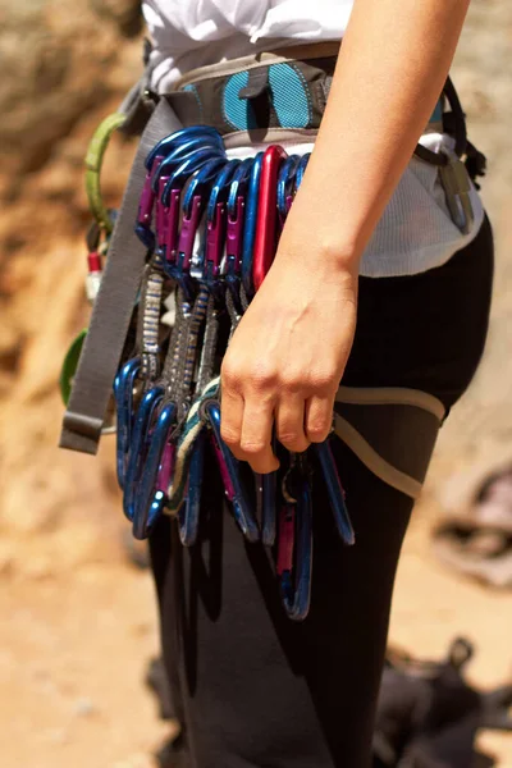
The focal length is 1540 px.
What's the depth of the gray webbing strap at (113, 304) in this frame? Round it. 116 cm
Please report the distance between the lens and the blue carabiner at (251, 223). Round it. 102 cm
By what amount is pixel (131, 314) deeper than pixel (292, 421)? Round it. 21 cm
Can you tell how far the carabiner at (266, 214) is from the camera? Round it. 101 cm
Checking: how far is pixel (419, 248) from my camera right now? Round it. 105 cm
